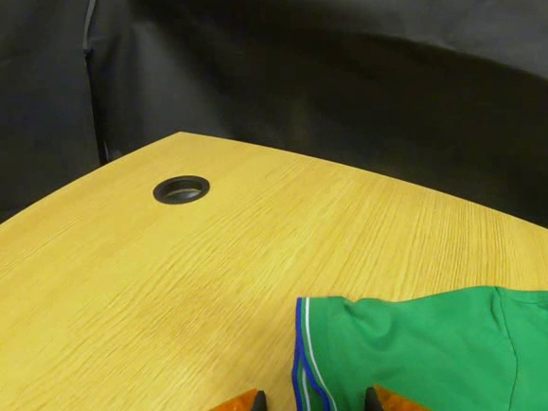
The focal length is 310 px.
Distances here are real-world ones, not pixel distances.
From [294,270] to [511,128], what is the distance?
0.28 meters

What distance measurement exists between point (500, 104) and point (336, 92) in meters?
0.19

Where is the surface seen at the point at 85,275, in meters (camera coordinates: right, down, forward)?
(-0.154, 0.052, 0.203)

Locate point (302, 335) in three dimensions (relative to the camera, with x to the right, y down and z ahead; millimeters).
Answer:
(13, 77, 145)

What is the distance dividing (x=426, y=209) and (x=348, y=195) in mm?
76

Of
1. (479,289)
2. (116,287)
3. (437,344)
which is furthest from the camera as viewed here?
(116,287)

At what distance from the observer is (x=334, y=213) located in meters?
0.25

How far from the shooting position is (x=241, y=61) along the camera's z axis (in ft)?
1.22

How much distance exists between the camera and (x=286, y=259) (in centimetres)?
20.4

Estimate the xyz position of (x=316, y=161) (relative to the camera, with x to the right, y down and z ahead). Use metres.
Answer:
(0.048, -0.060, 0.355)

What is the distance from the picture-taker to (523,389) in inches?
3.53

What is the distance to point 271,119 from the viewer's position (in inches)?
15.78

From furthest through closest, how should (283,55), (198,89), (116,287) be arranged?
1. (198,89)
2. (283,55)
3. (116,287)

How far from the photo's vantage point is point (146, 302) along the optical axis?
0.18 metres

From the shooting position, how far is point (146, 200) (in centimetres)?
29.7

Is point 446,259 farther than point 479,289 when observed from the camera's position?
Yes

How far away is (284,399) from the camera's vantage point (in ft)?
0.38

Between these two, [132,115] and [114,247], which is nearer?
[114,247]

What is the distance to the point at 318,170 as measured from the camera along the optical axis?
33.3 cm

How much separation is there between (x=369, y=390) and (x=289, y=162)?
292 millimetres

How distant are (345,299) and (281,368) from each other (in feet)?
0.20

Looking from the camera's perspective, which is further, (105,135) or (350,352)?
(105,135)

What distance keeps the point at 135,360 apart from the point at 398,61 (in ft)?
1.22
